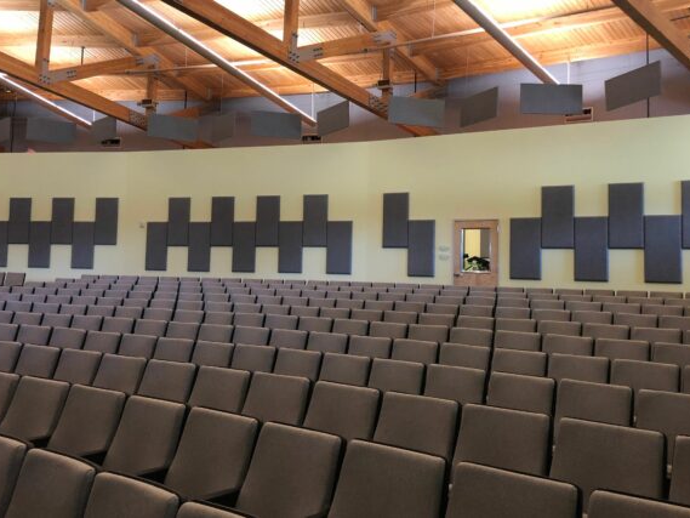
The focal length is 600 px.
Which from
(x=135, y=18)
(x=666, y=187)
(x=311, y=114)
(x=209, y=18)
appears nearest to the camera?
(x=209, y=18)

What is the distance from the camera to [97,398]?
272 centimetres

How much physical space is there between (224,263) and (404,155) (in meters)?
4.00

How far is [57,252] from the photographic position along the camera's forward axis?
1224 centimetres

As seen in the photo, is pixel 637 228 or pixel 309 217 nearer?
pixel 637 228

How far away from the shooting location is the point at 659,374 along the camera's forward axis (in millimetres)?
3220

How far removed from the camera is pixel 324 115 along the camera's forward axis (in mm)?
10887

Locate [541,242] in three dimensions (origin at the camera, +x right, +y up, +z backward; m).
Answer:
(3.07, 0.26, -9.38)

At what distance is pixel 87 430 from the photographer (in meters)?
2.65

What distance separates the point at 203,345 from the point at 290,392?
4.29 ft

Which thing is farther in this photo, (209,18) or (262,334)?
(209,18)

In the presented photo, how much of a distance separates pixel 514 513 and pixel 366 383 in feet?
5.92

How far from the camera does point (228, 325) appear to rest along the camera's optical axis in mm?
4751

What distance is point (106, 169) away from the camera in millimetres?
12273

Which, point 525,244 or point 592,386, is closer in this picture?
point 592,386

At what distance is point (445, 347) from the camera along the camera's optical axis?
12.7 feet

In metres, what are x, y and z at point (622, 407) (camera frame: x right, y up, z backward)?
(1.28, -0.68, -2.77)

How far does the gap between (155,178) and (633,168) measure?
28.5 ft

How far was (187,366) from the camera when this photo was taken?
3326 mm

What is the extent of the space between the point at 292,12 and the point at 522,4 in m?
3.27

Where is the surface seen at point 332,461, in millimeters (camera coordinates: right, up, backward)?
(-42, -692, -2041)

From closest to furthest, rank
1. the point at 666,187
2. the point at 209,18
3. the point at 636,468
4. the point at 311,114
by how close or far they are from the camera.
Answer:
the point at 636,468 < the point at 209,18 < the point at 666,187 < the point at 311,114

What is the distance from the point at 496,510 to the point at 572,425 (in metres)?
0.72
